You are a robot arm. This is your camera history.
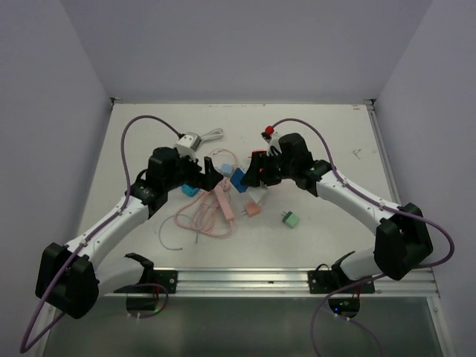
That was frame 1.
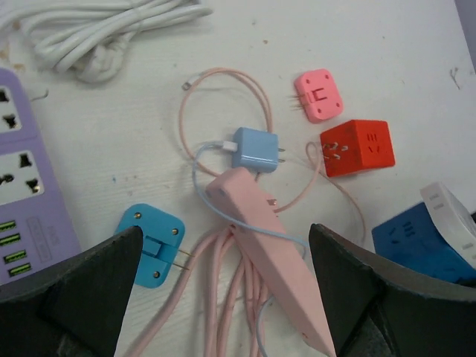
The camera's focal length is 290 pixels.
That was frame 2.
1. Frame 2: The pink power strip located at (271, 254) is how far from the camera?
243 mm
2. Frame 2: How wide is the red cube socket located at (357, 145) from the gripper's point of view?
81 mm
